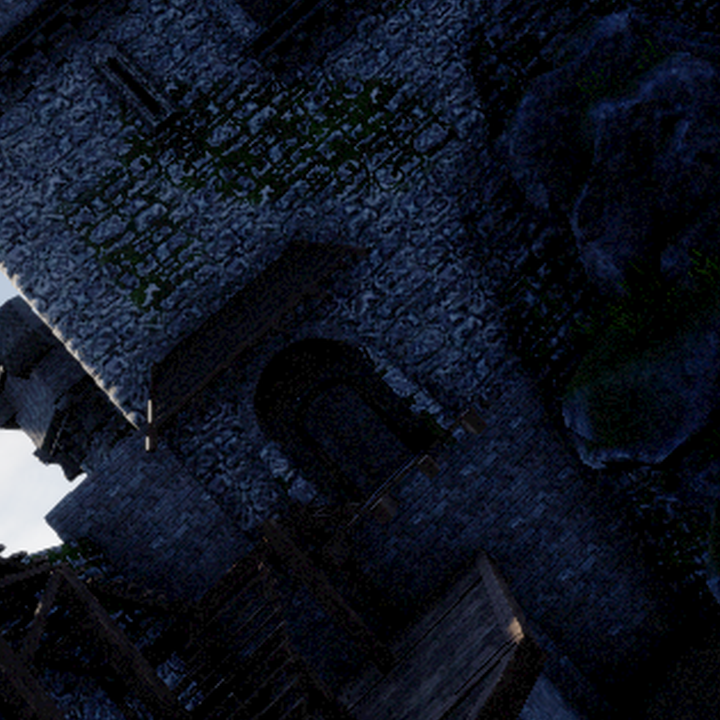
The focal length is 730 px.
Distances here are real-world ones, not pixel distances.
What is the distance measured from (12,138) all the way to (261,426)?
927cm

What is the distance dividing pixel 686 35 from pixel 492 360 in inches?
323

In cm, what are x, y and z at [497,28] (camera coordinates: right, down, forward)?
(331, -796, 1682)

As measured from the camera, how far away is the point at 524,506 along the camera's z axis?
15.9 metres

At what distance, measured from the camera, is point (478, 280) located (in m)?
16.6

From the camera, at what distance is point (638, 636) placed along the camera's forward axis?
15.5m

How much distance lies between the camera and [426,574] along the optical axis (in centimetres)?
1600

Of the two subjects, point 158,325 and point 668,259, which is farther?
point 158,325

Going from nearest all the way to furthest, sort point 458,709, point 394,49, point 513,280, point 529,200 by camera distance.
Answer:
1. point 458,709
2. point 529,200
3. point 513,280
4. point 394,49

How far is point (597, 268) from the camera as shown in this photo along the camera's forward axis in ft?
45.4

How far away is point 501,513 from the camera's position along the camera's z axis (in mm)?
15970

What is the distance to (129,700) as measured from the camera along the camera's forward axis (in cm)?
1345

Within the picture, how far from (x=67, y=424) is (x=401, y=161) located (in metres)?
12.9

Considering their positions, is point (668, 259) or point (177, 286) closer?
point (668, 259)

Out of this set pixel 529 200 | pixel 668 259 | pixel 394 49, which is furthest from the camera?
pixel 394 49

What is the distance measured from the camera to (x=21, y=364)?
21.7 meters

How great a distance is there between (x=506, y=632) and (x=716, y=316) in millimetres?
5752

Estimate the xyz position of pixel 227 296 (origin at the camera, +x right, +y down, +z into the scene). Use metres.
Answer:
(-3.02, -1.53, 17.07)

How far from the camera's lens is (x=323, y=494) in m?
17.1

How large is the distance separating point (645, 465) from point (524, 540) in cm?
473

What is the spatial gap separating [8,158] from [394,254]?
379 inches

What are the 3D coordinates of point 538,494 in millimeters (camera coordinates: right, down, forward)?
(3918, 2886, 15931)
